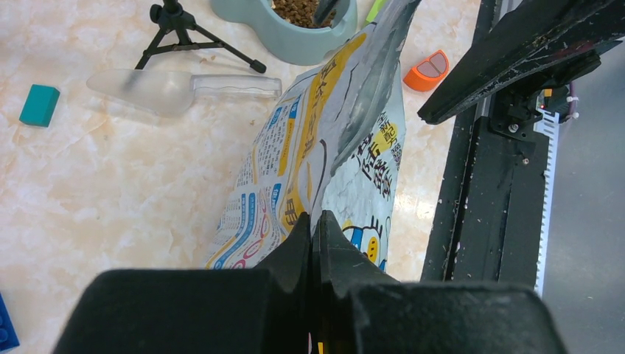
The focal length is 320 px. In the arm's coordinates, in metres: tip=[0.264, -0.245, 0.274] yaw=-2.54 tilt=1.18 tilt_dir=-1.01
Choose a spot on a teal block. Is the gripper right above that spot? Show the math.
Teal block: at (40, 105)
Where the gripper would land: (317, 218)
Offset right in the image ≈ -0.317 m
Offset up in the image ≈ 0.172 m
Image right, in the arm's axes = (cos(yaw), sin(yaw)) = (cos(-2.54), sin(-2.54)) = (-0.824, -0.566)
Image up, in the arm's axes = (-sin(yaw), cos(yaw)) = (0.566, -0.824)
Move = offset right × image right + offset up × image up = -0.317 × (-0.824, -0.566) + 0.172 × (0.566, -0.824) = (0.359, 0.038) m
Target = tip + move = (0.264, -0.245) + (0.359, 0.038) = (0.623, -0.207) m
Length of the move = √(0.359² + 0.038²) = 0.361 m
Lined up (within 0.02 m)? 0.361 ≥ 0.02, so no
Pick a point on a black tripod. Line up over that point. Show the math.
Black tripod: at (172, 18)
Where the gripper would land: (317, 218)
Offset right in the image ≈ -0.157 m
Offset up in the image ≈ 0.266 m
Image right, in the arm's axes = (cos(yaw), sin(yaw)) = (cos(-2.54), sin(-2.54)) = (-0.824, -0.566)
Image up, in the arm's axes = (-sin(yaw), cos(yaw)) = (0.566, -0.824)
Move = offset right × image right + offset up × image up = -0.157 × (-0.824, -0.566) + 0.266 × (0.566, -0.824) = (0.280, -0.130) m
Target = tip + move = (0.264, -0.245) + (0.280, -0.130) = (0.544, -0.375) m
Length of the move = √(0.280² + (-0.130)²) = 0.309 m
Lined up before moving (within 0.02 m)? 0.309 ≥ 0.02, so no
